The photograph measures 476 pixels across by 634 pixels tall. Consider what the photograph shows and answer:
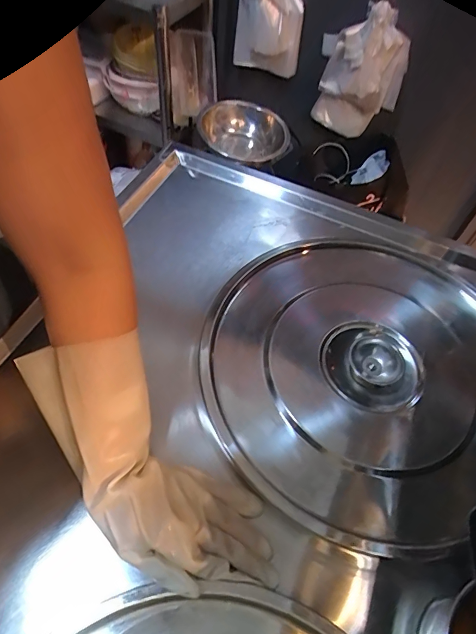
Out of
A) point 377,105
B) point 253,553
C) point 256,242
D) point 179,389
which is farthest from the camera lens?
point 377,105

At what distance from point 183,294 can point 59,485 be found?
0.282 meters

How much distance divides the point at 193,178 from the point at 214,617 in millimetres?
578

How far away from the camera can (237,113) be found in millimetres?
1147

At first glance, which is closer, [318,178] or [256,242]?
[256,242]

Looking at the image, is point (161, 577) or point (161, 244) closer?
point (161, 577)

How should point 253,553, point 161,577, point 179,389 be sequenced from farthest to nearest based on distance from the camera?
point 179,389 → point 253,553 → point 161,577

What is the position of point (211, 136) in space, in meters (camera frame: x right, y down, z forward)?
(-0.072, -0.486, 1.150)

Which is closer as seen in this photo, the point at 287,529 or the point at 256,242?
the point at 287,529

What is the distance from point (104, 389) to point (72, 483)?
119 millimetres

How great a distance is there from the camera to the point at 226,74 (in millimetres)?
1229

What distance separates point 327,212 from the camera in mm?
638

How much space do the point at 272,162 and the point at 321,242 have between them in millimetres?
647

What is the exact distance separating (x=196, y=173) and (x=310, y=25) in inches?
26.82

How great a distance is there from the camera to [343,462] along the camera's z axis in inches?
17.21

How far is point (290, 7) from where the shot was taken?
1.043 metres

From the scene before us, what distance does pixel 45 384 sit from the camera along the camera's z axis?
1.185 ft

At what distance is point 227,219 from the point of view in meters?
0.621

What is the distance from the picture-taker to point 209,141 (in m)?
1.152

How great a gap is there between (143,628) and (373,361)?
13.66 inches

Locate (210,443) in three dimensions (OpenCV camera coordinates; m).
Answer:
(-0.029, 0.134, 0.445)

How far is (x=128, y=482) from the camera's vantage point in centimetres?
35.8

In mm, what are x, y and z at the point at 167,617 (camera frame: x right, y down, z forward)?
(-59, 251, 349)
